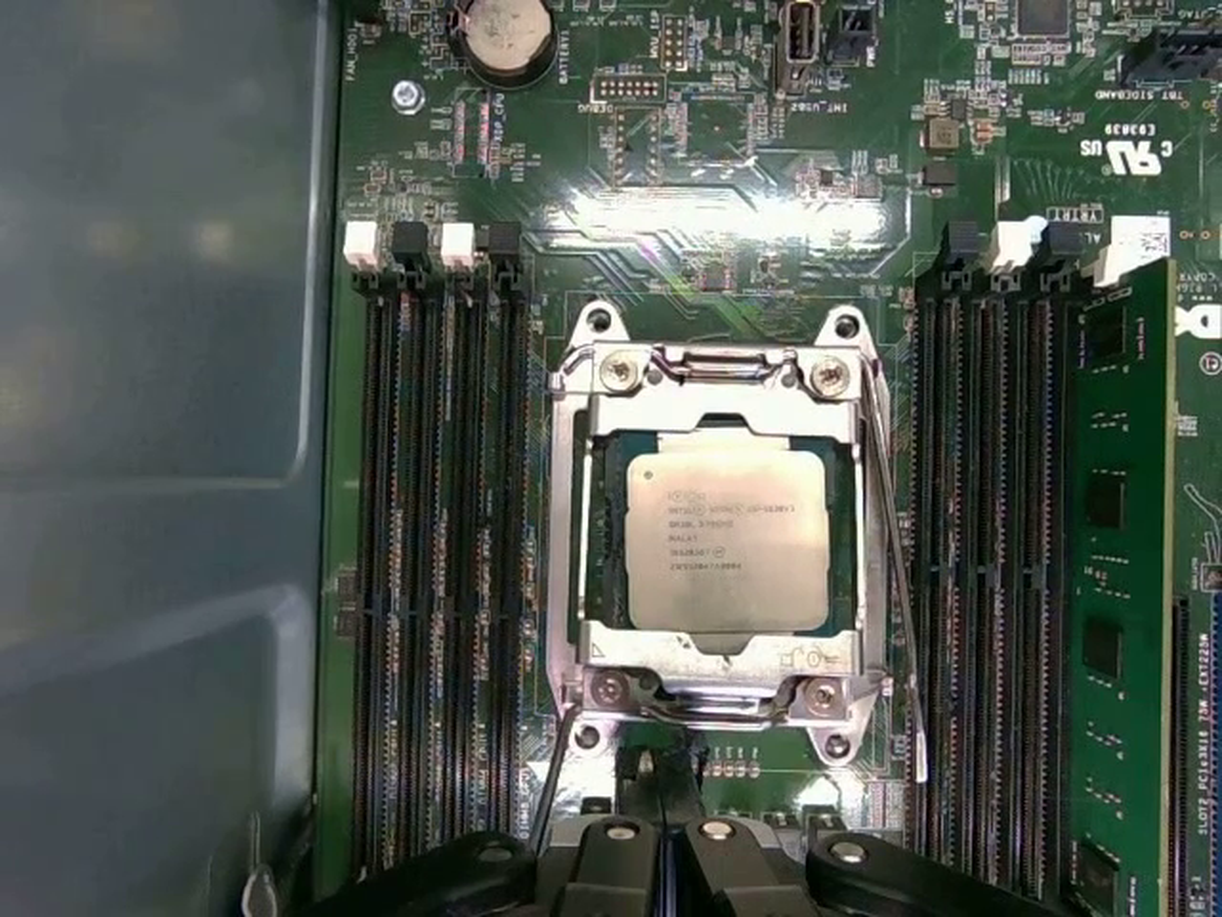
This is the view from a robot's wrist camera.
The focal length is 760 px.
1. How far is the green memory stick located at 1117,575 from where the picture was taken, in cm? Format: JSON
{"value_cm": 14.9}
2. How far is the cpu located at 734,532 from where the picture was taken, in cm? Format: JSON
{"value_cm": 16.3}
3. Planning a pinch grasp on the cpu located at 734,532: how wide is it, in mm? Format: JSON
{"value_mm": 44}
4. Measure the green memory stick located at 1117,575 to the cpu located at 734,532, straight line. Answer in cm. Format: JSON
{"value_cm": 7.6}
